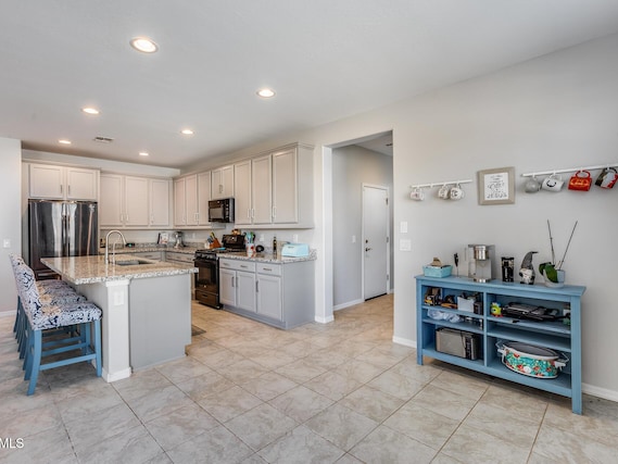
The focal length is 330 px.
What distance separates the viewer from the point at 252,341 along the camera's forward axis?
12.0 ft

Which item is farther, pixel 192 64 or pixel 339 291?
pixel 339 291

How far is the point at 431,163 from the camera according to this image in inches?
132

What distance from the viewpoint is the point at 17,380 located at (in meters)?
2.64

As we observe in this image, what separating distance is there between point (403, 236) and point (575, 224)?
1.41 meters

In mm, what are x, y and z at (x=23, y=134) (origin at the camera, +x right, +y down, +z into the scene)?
(-3960, -1354, 4378)

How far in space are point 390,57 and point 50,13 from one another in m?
2.38

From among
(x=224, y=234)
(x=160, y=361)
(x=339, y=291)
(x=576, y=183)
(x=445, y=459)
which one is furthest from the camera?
(x=224, y=234)

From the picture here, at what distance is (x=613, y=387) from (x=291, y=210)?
3.41m

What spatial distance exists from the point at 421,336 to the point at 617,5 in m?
2.70

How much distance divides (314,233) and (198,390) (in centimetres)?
250

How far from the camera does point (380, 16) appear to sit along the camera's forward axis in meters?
2.16

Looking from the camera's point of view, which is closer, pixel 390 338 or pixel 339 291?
pixel 390 338

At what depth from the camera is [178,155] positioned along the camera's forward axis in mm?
6032

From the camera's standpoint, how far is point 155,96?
3.30 metres

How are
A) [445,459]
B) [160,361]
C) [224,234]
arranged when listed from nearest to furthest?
[445,459] < [160,361] < [224,234]

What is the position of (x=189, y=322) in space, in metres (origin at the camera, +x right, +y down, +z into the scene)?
(-1.18, 0.89, 3.19)

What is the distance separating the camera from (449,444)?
196 cm

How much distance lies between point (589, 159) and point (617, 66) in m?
0.66

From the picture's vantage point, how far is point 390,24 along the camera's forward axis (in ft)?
7.35

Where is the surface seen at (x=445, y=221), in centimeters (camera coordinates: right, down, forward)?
(133, -11, 327)

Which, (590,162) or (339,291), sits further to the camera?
(339,291)

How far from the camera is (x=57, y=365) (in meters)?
2.53
